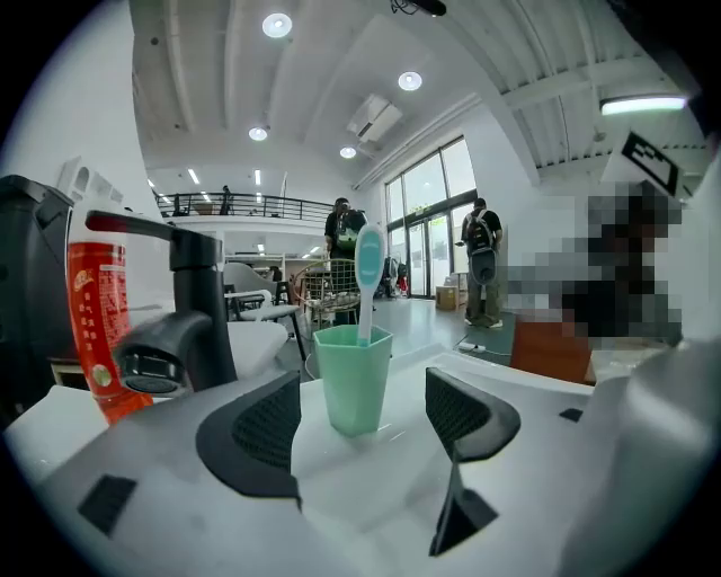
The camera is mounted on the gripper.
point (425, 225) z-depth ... 15.6 feet
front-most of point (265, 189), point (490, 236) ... point (490, 236)
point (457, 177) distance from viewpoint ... 12.0 feet
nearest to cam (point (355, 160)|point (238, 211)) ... point (238, 211)
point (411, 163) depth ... 15.5 feet
